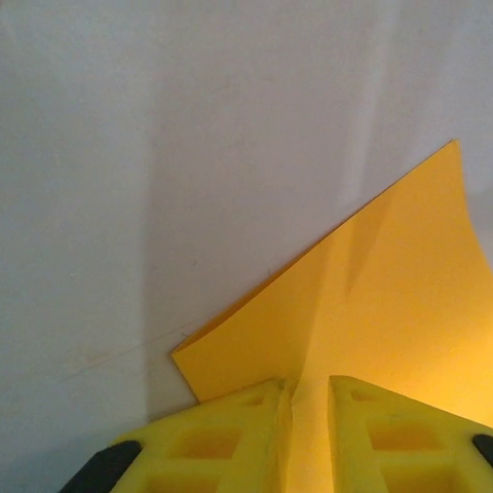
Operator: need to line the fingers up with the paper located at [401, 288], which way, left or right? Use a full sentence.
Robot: The lateral correction needed for the paper located at [401, 288] is to the right.
